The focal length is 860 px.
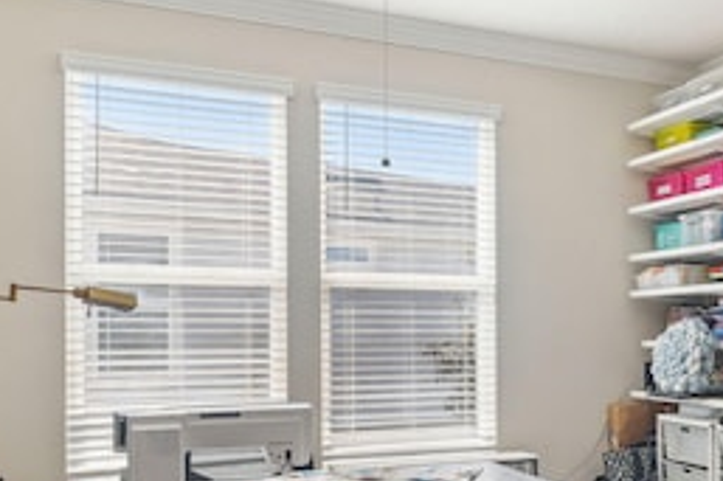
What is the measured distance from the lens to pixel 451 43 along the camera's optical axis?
4458 millimetres

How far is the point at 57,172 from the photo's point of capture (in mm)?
3990

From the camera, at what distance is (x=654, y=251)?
4539 millimetres

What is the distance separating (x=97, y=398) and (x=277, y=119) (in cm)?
147

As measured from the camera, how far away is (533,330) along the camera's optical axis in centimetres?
449

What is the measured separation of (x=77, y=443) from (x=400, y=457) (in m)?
1.40

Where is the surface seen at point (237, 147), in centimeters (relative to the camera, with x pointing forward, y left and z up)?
(422, 52, 40)

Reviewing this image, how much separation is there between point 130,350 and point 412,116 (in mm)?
1713

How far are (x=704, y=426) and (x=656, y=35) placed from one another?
6.63 feet

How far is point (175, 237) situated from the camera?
4099mm

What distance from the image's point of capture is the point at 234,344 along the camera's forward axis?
13.5 ft

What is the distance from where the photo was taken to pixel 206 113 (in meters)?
4.19

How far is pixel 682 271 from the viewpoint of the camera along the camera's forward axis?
167 inches

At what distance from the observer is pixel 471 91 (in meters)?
4.52

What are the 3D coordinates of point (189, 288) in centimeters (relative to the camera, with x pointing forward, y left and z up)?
(409, 72, -23)

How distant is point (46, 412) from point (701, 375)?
290cm

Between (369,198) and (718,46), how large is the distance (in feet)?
6.67

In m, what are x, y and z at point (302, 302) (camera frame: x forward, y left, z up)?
(4.19, 0.25, -0.30)
